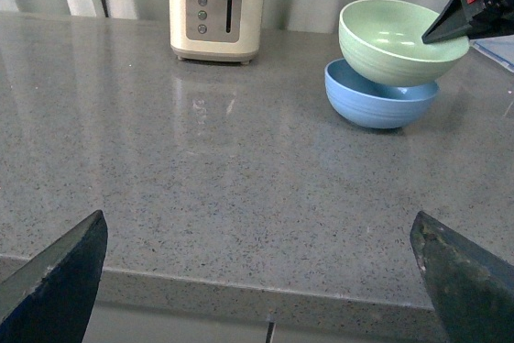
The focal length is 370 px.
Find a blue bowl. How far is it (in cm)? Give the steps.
Location: (366, 103)
Endpoints: (325, 85), (425, 110)
Apparent span = sqrt((425 - 325)^2 + (110 - 85)^2) = 103 px
Physical span ≈ 11.3 cm
Distance = focal length * physical span / apparent span = 370 * 11.3 / 103 = 40.6 cm
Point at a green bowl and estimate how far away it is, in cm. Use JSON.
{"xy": [381, 31], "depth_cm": 46.5}
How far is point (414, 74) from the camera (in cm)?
38.1
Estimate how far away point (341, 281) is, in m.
0.258
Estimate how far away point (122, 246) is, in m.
0.278
